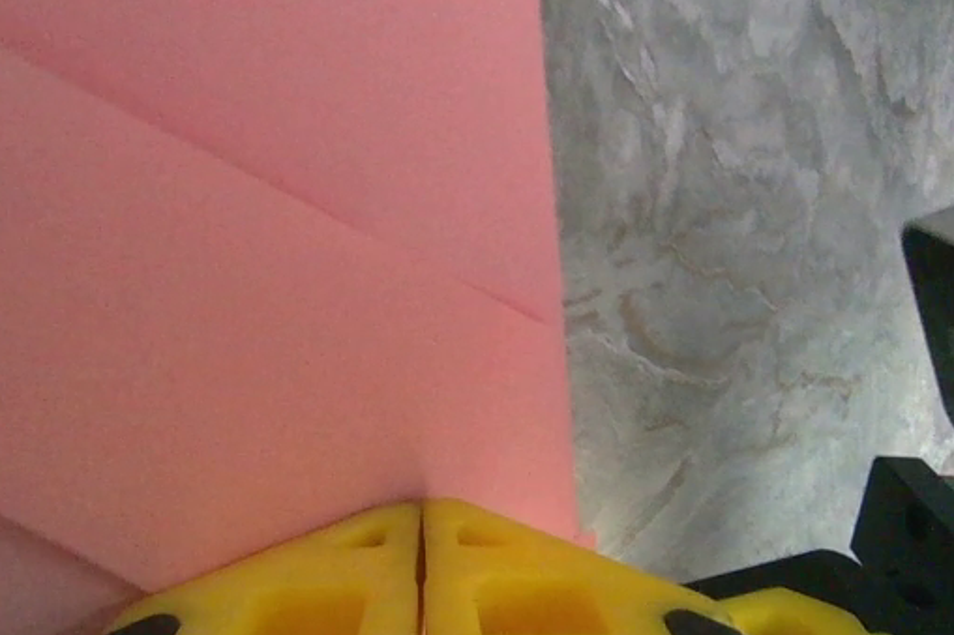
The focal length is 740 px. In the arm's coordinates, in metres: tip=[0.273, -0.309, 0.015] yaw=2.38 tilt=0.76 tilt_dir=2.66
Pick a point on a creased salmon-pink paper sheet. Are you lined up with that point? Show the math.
Creased salmon-pink paper sheet: pixel (171, 281)
Where the gripper would land if it went straight down: (410, 537)
Gap right in the picture ≈ -0.029 m
Gap up in the picture ≈ 0.040 m
Picture right, in the arm's axes = (cos(yaw), sin(yaw)) = (cos(2.38), sin(2.38)) = (-0.724, 0.690)
Picture up, in the arm's axes = (-sin(yaw), cos(yaw)) = (-0.690, -0.724)
Move = gap right · picture right + gap up · picture up = -0.029 · (-0.724, 0.690) + 0.040 · (-0.690, -0.724) = (-0.007, -0.049) m
New position = tip + move = (0.273, -0.309) + (-0.007, -0.049) = (0.266, -0.358) m
Distance to move = √((-0.007)² + (-0.049)²) = 0.049 m
Lined up (within 0.02 m)? 0.049 ≥ 0.02, so no
